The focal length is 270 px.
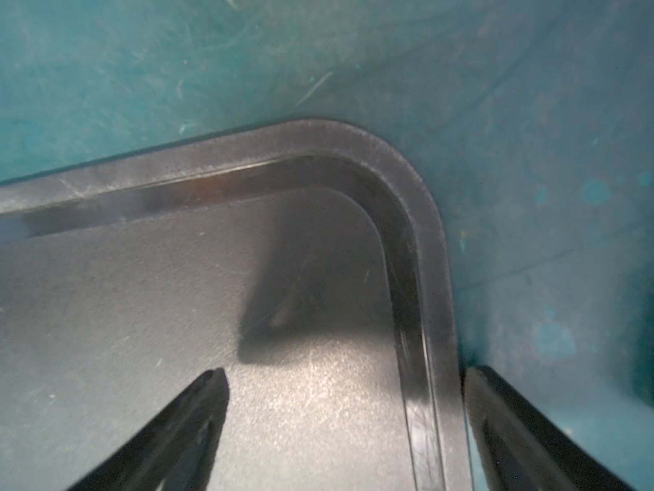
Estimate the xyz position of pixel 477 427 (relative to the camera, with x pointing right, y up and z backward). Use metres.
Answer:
(0.051, -0.057, -0.091)

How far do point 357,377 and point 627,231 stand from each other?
9.6 cm

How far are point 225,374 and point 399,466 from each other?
0.244 feet

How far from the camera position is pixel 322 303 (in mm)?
99

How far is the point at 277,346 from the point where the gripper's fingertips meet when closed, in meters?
0.032

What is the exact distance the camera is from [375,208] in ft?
0.298

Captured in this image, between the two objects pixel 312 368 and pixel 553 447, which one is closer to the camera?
pixel 553 447

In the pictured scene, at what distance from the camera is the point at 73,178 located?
107 mm

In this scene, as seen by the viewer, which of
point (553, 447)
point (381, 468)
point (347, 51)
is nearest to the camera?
point (553, 447)

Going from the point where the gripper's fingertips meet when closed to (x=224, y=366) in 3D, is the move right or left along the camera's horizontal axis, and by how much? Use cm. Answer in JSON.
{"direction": "left", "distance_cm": 4.9}

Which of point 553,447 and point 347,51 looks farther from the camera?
point 347,51

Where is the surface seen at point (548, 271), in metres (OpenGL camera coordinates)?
(0.071, -0.008, -0.086)

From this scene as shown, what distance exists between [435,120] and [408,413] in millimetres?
95

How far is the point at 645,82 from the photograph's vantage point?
0.073 meters

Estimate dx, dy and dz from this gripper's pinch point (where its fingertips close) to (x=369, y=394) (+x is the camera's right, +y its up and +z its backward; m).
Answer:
(0.007, -0.003, -0.007)

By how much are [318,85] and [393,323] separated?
0.078m

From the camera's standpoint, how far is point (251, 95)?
91mm

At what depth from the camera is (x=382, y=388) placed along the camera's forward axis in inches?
3.98

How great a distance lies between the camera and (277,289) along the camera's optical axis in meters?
0.101

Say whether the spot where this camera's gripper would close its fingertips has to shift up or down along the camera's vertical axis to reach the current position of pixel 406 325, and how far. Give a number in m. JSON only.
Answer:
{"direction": "up", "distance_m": 0.023}

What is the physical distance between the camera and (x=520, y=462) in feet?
0.232

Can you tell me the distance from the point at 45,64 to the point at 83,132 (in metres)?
0.025

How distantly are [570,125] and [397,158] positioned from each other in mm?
51

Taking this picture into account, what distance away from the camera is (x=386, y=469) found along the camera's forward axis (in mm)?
106

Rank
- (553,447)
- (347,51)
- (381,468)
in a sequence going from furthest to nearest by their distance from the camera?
(381,468), (347,51), (553,447)

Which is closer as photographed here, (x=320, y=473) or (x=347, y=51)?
(x=347, y=51)

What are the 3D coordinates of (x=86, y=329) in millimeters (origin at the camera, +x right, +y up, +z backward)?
(-98, -32, -117)
